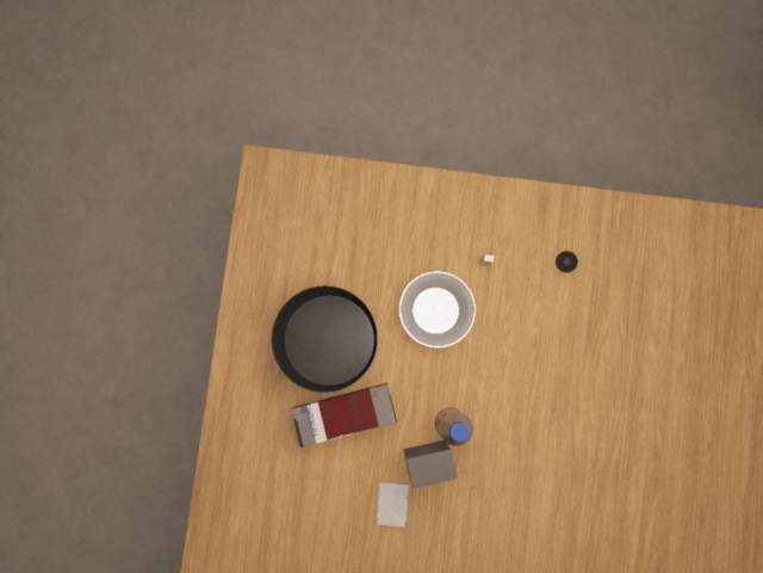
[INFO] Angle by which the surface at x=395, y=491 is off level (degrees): 1
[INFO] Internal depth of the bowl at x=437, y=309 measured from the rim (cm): 3.3
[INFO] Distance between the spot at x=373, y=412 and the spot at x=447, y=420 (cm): 13.1
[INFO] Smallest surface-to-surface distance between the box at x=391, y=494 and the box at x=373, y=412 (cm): 9.8
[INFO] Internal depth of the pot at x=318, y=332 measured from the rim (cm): 10.9
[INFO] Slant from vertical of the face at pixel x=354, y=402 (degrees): 90
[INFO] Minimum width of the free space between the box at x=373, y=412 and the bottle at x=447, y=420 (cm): 6.9
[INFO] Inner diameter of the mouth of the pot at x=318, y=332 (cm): 17.5
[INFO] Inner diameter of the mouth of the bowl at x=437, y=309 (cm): 13.0
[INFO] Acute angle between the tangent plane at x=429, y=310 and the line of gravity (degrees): 90
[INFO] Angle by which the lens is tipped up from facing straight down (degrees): 6
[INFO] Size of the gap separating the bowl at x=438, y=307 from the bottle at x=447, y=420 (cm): 10.8
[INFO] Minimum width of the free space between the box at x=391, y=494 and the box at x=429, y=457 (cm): 1.5
